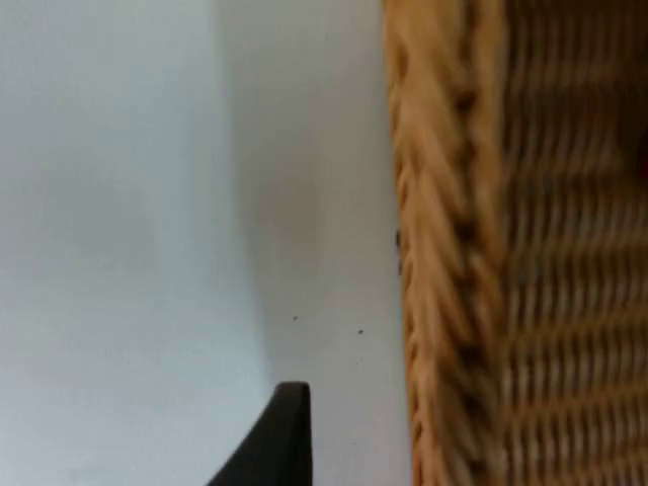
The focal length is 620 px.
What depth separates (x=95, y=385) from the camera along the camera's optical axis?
6.63 inches

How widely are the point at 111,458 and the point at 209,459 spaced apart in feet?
0.09

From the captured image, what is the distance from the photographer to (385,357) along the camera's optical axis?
0.634 feet

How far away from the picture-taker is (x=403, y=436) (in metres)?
0.20

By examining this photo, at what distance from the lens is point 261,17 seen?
0.17 metres

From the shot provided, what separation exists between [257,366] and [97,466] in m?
0.05

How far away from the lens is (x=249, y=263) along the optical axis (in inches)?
6.93

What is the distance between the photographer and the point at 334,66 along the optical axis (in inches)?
6.80

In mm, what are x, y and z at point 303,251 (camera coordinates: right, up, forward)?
(-7, 1, 180)

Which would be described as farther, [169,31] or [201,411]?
[201,411]

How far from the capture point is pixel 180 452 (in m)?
0.18

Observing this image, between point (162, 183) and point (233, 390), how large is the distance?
6.2 centimetres

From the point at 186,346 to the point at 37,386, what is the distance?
39 millimetres

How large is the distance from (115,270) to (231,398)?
49 mm

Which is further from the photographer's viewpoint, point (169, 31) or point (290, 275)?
point (290, 275)

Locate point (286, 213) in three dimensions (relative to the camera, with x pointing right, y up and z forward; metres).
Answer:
(-0.012, 0.012, 0.177)

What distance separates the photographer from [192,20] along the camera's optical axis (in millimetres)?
159

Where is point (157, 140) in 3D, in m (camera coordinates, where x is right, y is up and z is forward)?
(-0.044, 0.030, 0.162)

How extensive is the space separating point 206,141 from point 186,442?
8.5cm

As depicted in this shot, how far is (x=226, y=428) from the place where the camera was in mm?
182
